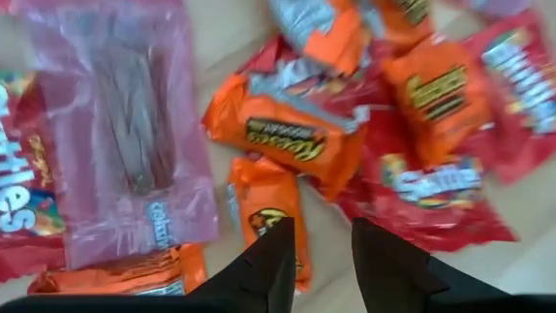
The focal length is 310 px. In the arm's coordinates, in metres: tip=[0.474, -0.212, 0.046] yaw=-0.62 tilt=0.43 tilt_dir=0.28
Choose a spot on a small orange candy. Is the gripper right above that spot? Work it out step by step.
Small orange candy: pixel (266, 218)
Spot straight below the gripper: (295, 218)
Gap right in the image ≈ -0.014 m
Gap up in the image ≈ 0.000 m
Image right, in the arm's axes = (cos(yaw), sin(yaw)) = (cos(-0.62), sin(-0.62)) = (0.814, -0.581)
Image up, in the arm's axes = (-sin(yaw), cos(yaw)) = (0.581, 0.814)
Move = gap right × image right + gap up × image up = -0.014 × (0.814, -0.581) + 0.000 × (0.581, 0.814) = (-0.011, 0.008) m
New position = tip + move = (0.474, -0.212) + (-0.011, 0.008) = (0.463, -0.204) m
Distance to move = √((-0.011)² + 0.008²) = 0.014 m
Lined up (within 0.02 m)? 0.014 < 0.02, so yes
